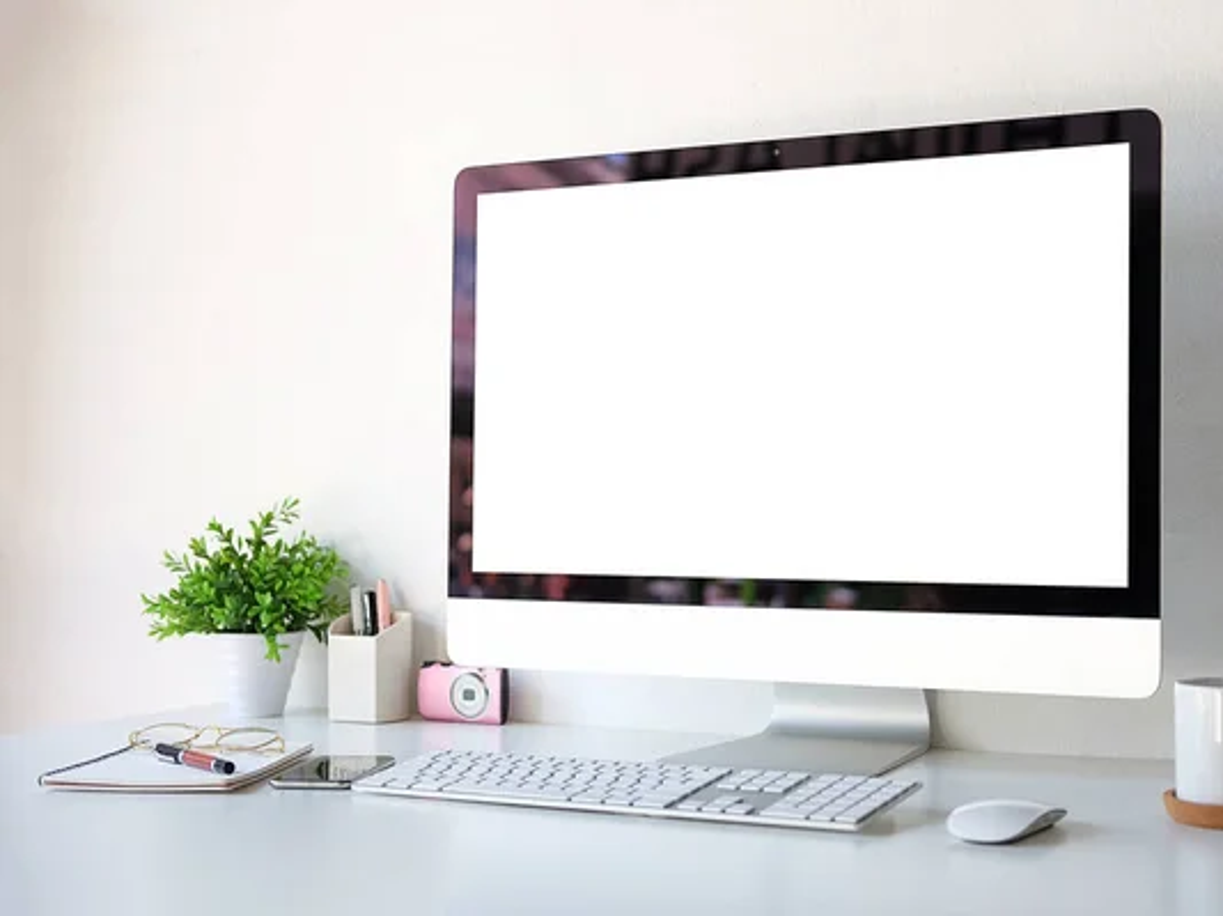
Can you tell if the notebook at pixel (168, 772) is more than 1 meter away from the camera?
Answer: yep
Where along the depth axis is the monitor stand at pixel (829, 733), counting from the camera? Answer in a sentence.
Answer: The estimated depth of the monitor stand at pixel (829, 733) from the camera is 2.00 meters.
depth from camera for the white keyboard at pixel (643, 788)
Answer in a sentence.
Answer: From where the picture was taken, the white keyboard at pixel (643, 788) is about 1.73 meters away.
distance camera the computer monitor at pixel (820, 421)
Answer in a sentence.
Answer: The computer monitor at pixel (820, 421) appears at a camera distance of 1.90 meters.
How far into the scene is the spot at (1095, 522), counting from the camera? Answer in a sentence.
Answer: The photo places the spot at (1095, 522) at a depth of 1.81 meters.
